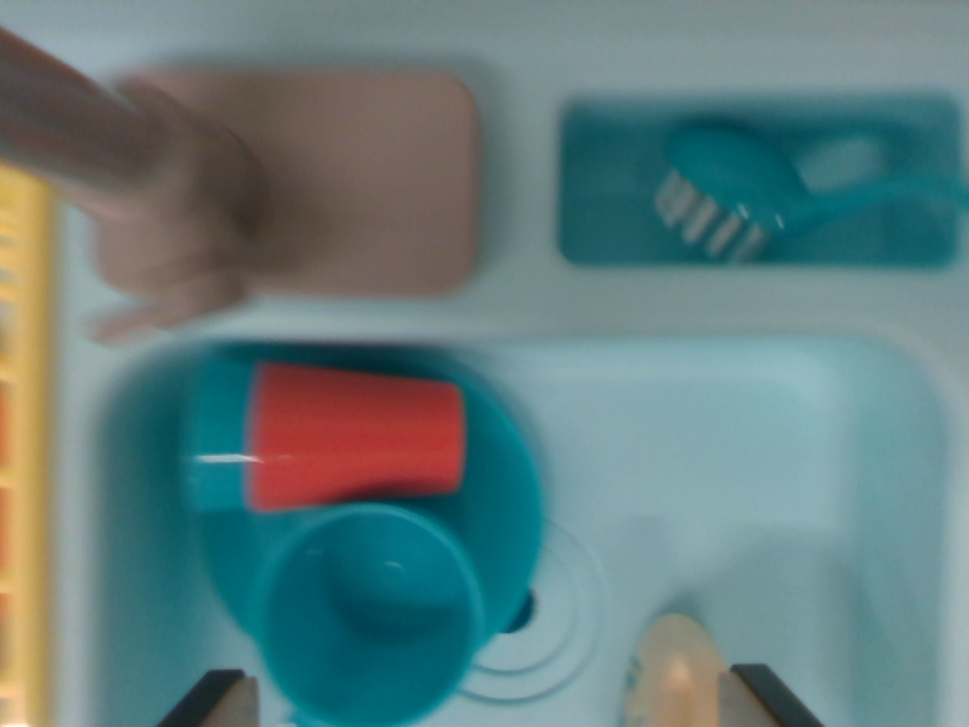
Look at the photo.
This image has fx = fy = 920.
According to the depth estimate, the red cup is 236 mm from the camera.
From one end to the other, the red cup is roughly 55 mm.
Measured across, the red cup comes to 33 mm.
